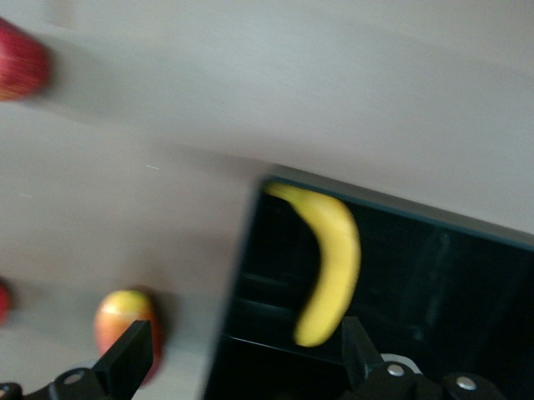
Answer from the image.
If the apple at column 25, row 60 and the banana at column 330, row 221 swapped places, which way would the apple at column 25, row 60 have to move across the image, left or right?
Right.
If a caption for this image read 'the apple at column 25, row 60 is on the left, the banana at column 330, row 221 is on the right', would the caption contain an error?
No.
